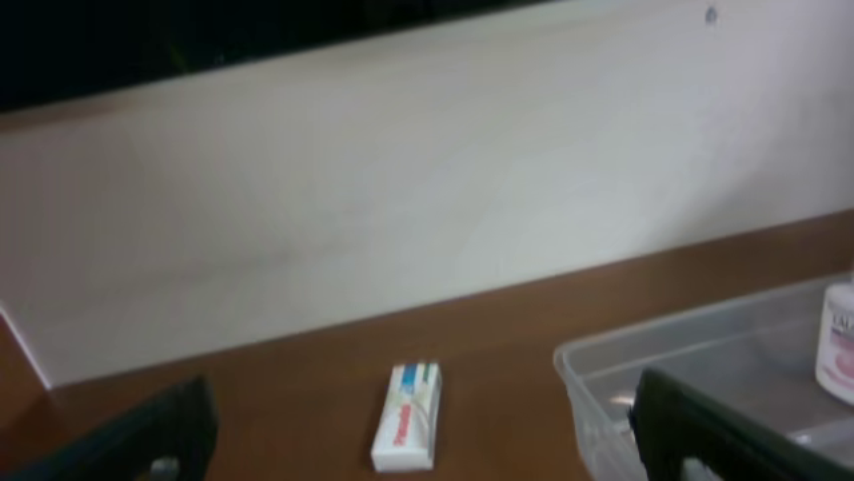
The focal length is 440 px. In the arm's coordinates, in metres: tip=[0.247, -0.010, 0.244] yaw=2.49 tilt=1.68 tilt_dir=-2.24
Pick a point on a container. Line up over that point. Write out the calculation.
Container: pixel (734, 346)
Where the gripper would land: below the picture
Offset right in the picture ≈ 0.233 m
Offset up in the picture ≈ 0.240 m
Picture right, in the arm's axes = (cos(yaw), sin(yaw)) = (cos(2.49), sin(2.49)) = (-0.795, 0.606)
Picture up, in the arm's axes = (-sin(yaw), cos(yaw)) = (-0.606, -0.795)
Move = offset right · picture right + offset up · picture up = 0.233 · (-0.795, 0.606) + 0.240 · (-0.606, -0.795) = (-0.331, -0.050) m
Target = tip + move = (0.247, -0.010) + (-0.331, -0.050) = (-0.084, -0.060) m
Distance to move = √((-0.331)² + (-0.050)²) = 0.335 m
Already lined up (within 0.02 m)? 0.335 ≥ 0.02, so no
